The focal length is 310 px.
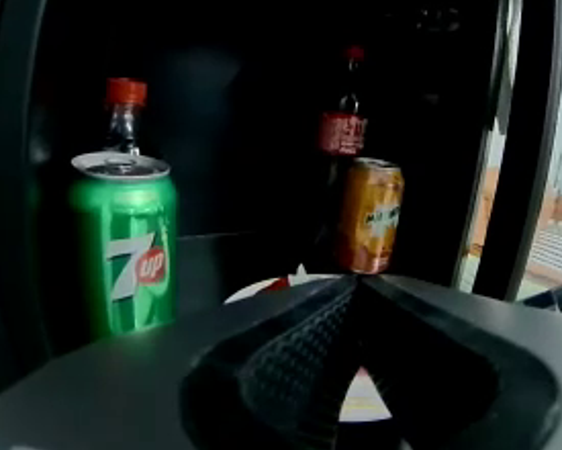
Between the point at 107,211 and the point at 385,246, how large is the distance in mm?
247

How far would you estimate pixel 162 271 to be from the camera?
0.176 metres

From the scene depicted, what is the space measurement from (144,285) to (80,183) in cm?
6.0

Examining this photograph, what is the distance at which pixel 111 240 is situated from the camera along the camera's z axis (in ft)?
0.499

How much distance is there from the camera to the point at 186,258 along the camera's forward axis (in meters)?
0.363

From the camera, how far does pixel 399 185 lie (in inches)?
11.48

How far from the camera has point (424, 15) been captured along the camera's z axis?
22.2cm

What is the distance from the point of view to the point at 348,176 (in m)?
0.300

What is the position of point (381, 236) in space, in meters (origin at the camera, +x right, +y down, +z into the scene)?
(0.097, 0.014, 0.301)

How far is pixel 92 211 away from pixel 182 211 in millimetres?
239

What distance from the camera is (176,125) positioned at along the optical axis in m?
0.349

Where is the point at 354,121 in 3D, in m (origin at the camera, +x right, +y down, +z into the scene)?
(0.078, -0.109, 0.313)

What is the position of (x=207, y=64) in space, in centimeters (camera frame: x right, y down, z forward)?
(-9.5, -18.2, 33.6)

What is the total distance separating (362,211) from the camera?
0.967 ft

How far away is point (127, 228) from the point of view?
0.154 meters
